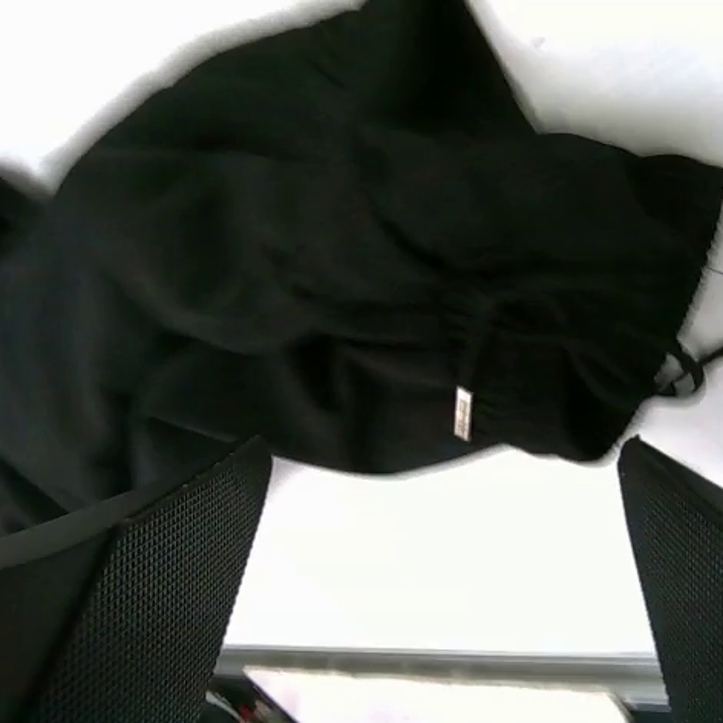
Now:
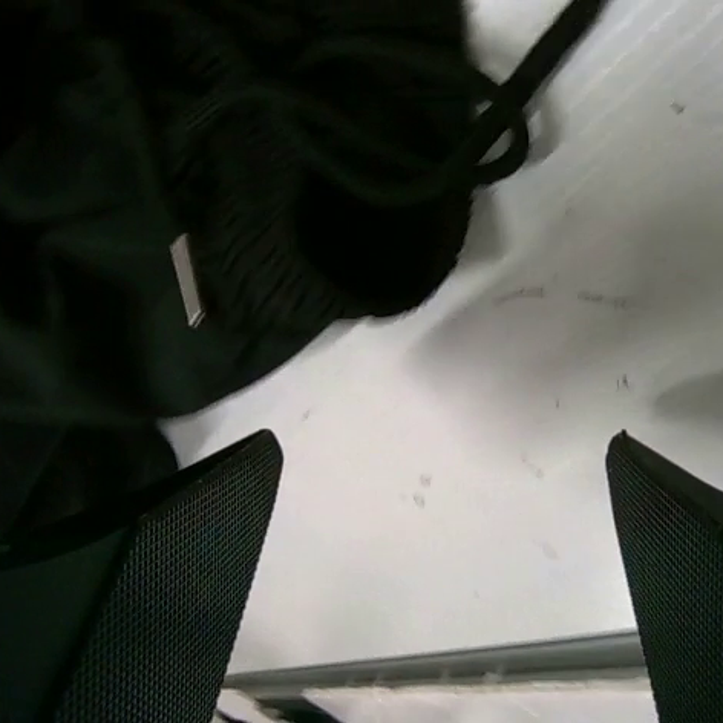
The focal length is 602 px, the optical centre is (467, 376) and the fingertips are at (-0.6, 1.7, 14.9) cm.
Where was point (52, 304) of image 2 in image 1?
[346, 397]
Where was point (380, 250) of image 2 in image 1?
[592, 418]
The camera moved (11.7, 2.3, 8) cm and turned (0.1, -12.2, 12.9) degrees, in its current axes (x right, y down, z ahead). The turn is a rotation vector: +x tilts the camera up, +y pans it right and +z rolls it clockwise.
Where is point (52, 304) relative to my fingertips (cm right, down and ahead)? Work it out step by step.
Same point in image 1: (346, 397)
Lens distortion: small
Corrected for the turn = (346, 397) rotated by (-0.1, 12.2, -12.9) degrees = (482, 409)
Shift in x = 482 - 52 = 430 px
Pixels from centre = 482 - 467 = 15 px
Depth = (focal length × move right - pixels from centre × move ahead) / shift = (602 × 11.7 - 15 × 8) / 430 = (7043.4 - 120) / 430 = 6923.4 / 430 = 16.1 cm
Right of the camera ≈ -11.3 cm
Down from the camera ≈ -2.0 cm
From the fingertips = (right, down, depth) - fingertips = (-11.3, -2.0, 16.1) - (-0.6, 1.7, 14.9) = (-10.7, -3.7, 1.2) cm
Between the fingers? no
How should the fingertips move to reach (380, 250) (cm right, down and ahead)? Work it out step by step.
Same point in image 1: (592, 418)
Lens distortion: small
Corrected for the turn = (592, 418) rotated by (-0.1, 12.2, -12.9) degrees = (740, 376)
Shift in x = 740 - 380 = 360 px
Pixels from centre = 740 - 467 = 273 px
Depth = (focal length × move right - pixels from centre × move ahead) / shift = (602 × 11.7 - 273 × 8) / 360 = (7043.4 - 2184) / 360 = 4859.4 / 360 = 13.5 cm
Right of the camera = (x - centre x) × depth / focal length = (380 - 467) × 13.5 / 602 = -2.0 cm
Down from the camera = (y - centre y) × depth / focal length = (250 - 376) × 13.5 / 602 = -2.8 cm
From the fingertips = (right, down, depth) - fingertips = (-2.0, -2.8, 13.5) - (-0.6, 1.7, 14.9) = (-1.4, -4.5, -1.4) cm
Between the fingers? no
